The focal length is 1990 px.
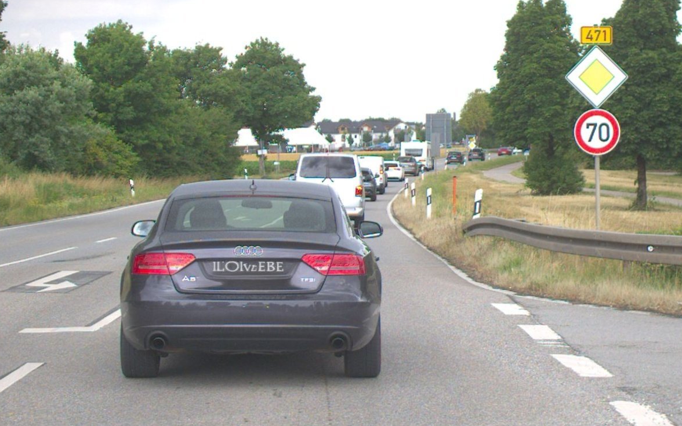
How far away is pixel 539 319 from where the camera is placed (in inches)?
772

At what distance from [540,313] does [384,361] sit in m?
6.99

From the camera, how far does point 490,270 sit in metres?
28.0

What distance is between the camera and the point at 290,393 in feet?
43.4

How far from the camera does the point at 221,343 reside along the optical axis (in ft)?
41.8

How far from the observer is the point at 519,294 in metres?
23.5

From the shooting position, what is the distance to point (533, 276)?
24656mm

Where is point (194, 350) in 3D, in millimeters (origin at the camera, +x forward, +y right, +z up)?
(12879, -950, -887)

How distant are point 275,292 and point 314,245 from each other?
0.39m

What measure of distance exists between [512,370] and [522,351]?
156cm

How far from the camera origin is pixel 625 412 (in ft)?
40.0

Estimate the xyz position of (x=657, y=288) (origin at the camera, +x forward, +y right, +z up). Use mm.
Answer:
(21243, 3376, -803)

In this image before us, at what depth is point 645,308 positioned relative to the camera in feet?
67.9

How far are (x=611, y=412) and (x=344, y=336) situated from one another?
5.87 ft

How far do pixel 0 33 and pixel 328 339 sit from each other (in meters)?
40.4

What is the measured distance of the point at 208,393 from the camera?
13151 millimetres

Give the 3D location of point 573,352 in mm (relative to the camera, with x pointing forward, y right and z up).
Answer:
(16211, 1892, -1124)

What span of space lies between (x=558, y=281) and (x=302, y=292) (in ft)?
36.2
